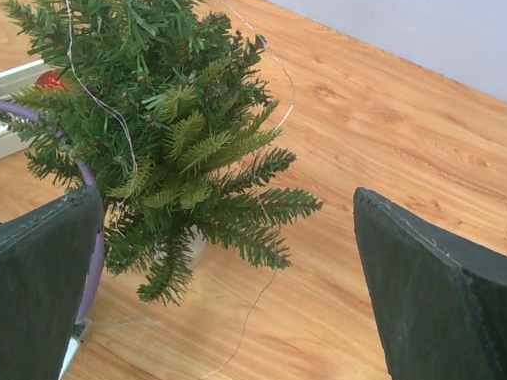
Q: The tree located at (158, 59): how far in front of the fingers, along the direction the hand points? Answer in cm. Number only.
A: 10.6
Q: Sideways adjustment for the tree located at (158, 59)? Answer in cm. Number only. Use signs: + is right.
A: -4.1
